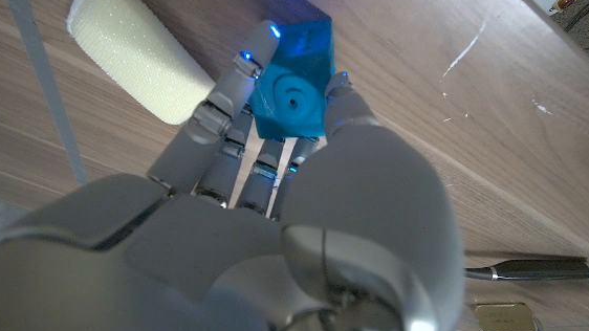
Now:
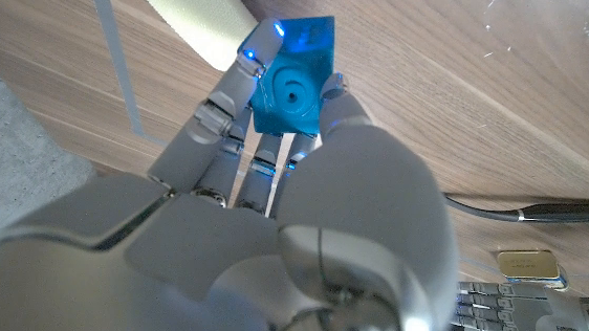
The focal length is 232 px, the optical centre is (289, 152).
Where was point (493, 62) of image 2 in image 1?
[452, 126]
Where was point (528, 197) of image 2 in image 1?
[499, 253]
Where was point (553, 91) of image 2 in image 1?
[512, 155]
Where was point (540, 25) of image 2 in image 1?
[492, 95]
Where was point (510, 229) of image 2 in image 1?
[486, 285]
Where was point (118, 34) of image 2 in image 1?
[56, 80]
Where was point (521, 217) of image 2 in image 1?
[494, 275]
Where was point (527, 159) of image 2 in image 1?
[494, 217]
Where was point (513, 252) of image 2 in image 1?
[490, 306]
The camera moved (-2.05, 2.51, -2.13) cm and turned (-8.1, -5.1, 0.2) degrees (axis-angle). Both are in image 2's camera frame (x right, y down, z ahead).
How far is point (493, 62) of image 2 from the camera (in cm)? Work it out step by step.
In image 1: (452, 126)
Lens distortion: small, but non-square pixels can throw off triangulation
Depth by eye ≈ 20.6 cm
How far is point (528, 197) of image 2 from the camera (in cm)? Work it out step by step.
In image 1: (499, 253)
Lens distortion: small, but non-square pixels can throw off triangulation
Depth by eye ≈ 35.0 cm
